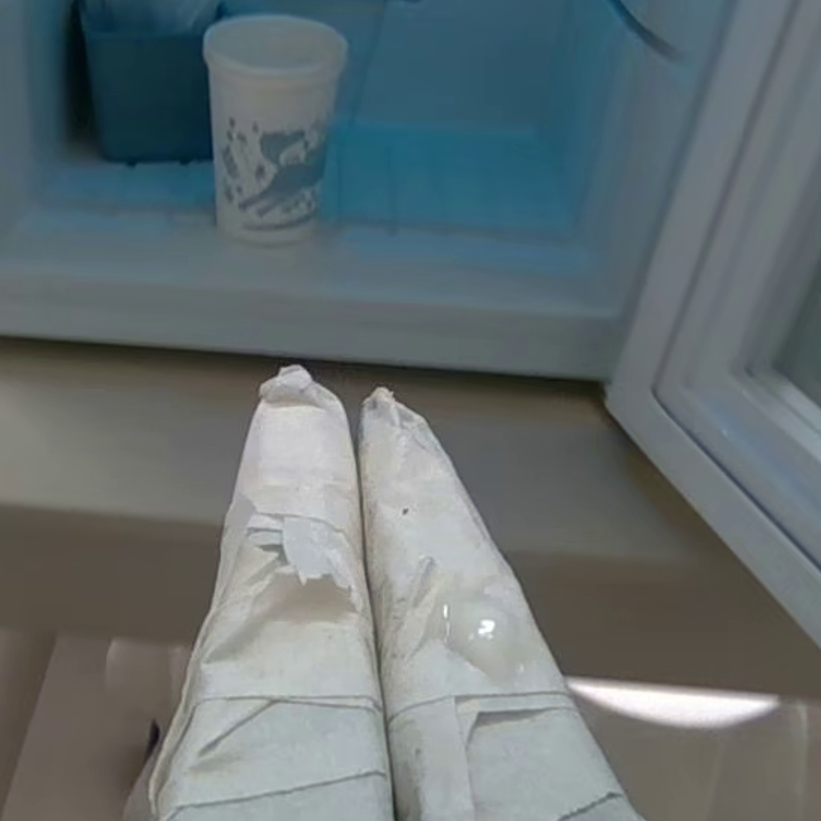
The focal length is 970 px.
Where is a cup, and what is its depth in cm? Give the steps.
Location: (275, 126)
Endpoints: (275, 15), (275, 242)
Size in the image = 242 - 15 = 227 px
Actual size: about 11.4 cm
Distance = focal length * actual size / size in the image = 970 * 11.4 / 227 = 48.7 cm
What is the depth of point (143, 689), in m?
0.839
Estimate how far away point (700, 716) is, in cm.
68.5
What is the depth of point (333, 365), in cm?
53.3
